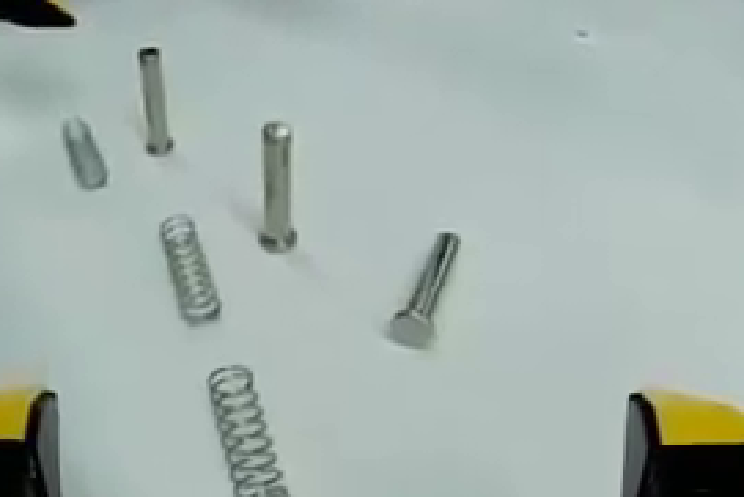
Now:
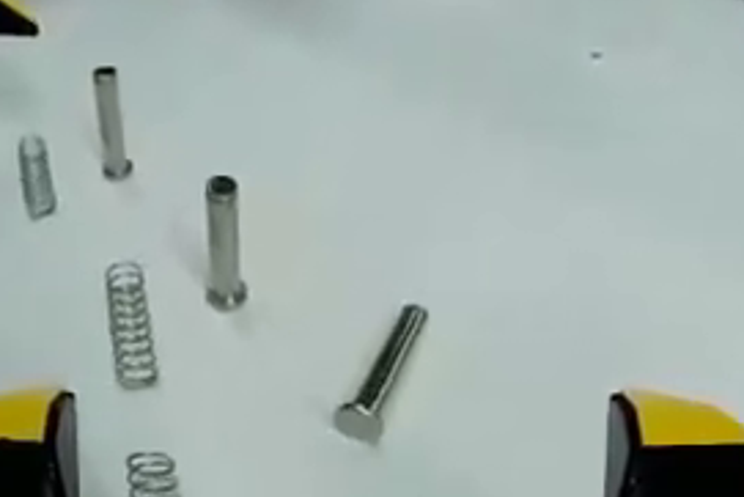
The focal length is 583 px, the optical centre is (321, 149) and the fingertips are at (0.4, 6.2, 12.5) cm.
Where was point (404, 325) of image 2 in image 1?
[442, 251]
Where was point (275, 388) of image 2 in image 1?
[332, 311]
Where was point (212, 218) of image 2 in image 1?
[267, 162]
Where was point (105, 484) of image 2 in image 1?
[183, 410]
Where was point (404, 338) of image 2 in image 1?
[442, 260]
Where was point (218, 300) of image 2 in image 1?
[270, 244]
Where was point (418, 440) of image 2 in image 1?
[466, 352]
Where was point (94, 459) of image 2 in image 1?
[171, 386]
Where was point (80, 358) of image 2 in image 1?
[146, 301]
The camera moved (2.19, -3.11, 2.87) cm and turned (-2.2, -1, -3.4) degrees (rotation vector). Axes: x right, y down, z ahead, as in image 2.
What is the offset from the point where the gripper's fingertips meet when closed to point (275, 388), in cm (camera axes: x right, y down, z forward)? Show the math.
Same point in image 1: (332, 311)
Lens distortion: too large to triangulate
Depth: about 19.9 cm
Right of the camera: about -1.7 cm
Down from the camera: about 8.7 cm
From the fingertips = (right, down, depth) - fingertips = (-1.7, 8.7, 19.9) - (0.4, 6.2, 12.5) = (-2.1, 2.5, 7.4) cm
Would closing now pinch that exact spot? no
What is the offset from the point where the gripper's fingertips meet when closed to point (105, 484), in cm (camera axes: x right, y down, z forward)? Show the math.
Same point in image 1: (183, 410)
Lens distortion: too large to triangulate
Depth: about 15.9 cm
Right of the camera: about -7.1 cm
Down from the camera: about 11.0 cm
From the fingertips = (right, down, depth) - fingertips = (-7.1, 11.0, 15.9) - (0.4, 6.2, 12.5) = (-7.5, 4.8, 3.4) cm
Would closing now pinch that exact spot? no
